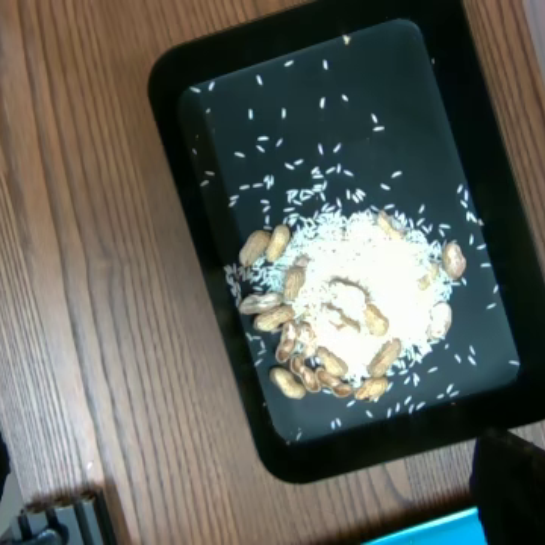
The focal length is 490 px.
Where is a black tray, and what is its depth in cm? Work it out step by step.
Pixel: (439, 143)
Edges: (205, 278), (514, 184)
Apparent size = √((514 - 205)² + (278 - 184)²) = 323 px
Physical size ≈ 19.4 cm
Depth = focal length × physical size / apparent size = 490 × 19.4 / 323 = 29.4 cm
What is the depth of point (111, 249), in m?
0.335
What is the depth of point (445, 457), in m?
0.324
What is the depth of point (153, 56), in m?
0.328
